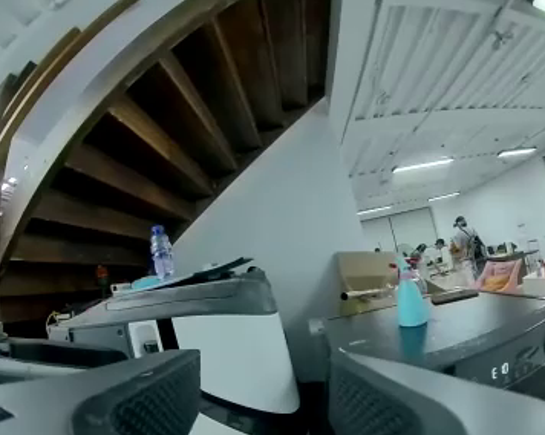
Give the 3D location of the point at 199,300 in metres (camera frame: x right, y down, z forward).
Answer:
(-0.182, 0.207, 0.537)

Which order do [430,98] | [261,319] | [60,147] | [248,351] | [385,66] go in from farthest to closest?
[430,98] > [385,66] > [60,147] > [261,319] > [248,351]

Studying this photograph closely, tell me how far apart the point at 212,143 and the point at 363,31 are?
1234mm

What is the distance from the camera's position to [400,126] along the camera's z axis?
8.971ft

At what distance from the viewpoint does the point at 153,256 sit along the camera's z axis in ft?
2.435

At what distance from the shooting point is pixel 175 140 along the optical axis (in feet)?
4.389

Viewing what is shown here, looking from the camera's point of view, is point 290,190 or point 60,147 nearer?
point 60,147

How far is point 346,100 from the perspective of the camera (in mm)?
1925

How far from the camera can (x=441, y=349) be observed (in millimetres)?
360

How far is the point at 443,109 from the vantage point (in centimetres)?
252.6

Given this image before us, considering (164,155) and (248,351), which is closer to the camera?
(248,351)

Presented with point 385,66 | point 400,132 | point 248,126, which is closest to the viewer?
point 248,126

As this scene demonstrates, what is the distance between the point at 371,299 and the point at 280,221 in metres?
0.989

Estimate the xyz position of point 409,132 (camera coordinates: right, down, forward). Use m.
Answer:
(1.886, -1.200, 2.867)

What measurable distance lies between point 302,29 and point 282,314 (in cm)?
198.7

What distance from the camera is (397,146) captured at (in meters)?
3.419

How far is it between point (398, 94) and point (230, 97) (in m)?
1.979

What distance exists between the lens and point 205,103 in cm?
131.9

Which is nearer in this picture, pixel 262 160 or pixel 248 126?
pixel 248 126

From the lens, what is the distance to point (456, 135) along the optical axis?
3.189 metres

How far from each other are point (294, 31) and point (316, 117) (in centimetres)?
92.8

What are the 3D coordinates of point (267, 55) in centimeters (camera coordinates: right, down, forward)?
(-2.8, -94.8, 121.8)

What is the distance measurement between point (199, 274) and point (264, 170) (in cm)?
142.6
